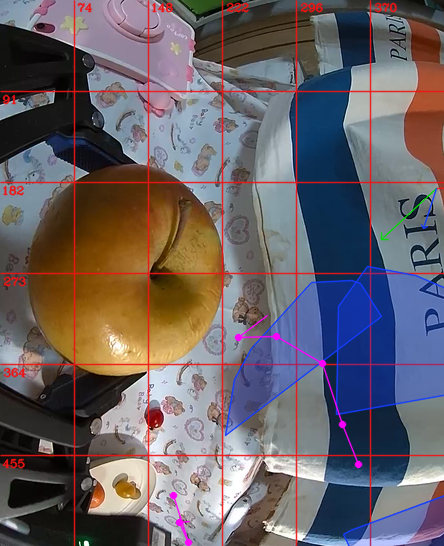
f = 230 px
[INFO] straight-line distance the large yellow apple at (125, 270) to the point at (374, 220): 7.9 in.
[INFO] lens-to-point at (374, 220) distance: 6.7 in.
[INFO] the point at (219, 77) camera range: 11.4 in.
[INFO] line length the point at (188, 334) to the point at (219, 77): 16.0 in.
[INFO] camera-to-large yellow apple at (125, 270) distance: 2.6 in.
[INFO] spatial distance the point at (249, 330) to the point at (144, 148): 9.3 in.
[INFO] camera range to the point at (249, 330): 10.0 in.
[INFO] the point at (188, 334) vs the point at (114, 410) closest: The point at (188, 334).
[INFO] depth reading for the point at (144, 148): 8.9 in.
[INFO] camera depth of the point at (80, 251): 2.3 in.
